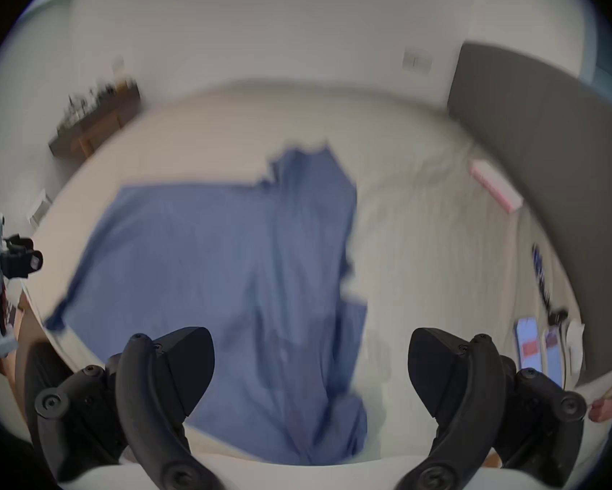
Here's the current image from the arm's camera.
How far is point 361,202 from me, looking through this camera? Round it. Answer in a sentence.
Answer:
Point 361,202 appears at a camera distance of 39 centimetres.
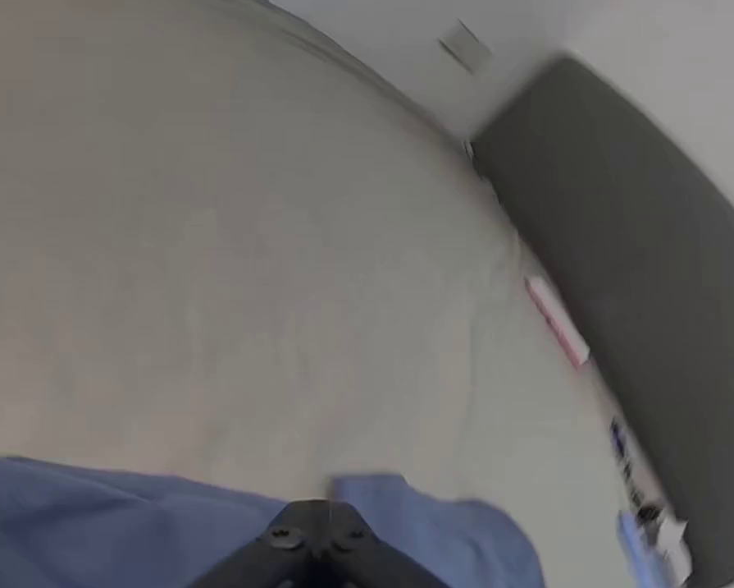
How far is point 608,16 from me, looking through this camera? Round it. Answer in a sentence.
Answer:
Point 608,16 appears at a camera distance of 130 centimetres.
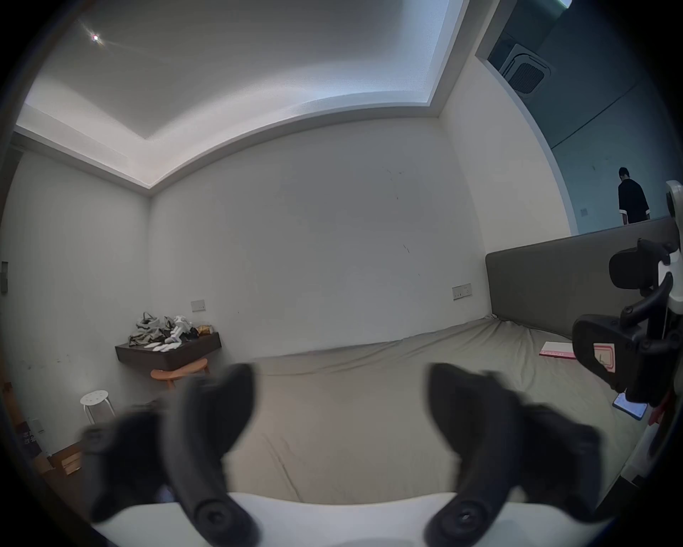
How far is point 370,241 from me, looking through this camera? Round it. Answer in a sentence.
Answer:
Point 370,241 appears at a camera distance of 143 centimetres.
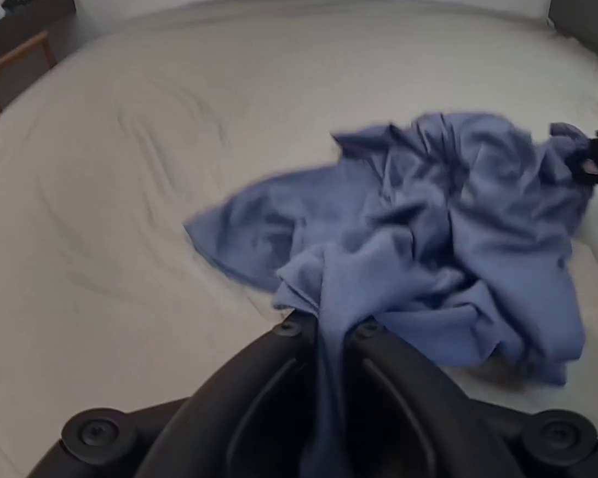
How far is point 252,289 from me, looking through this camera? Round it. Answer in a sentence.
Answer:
Point 252,289 appears at a camera distance of 26 centimetres.
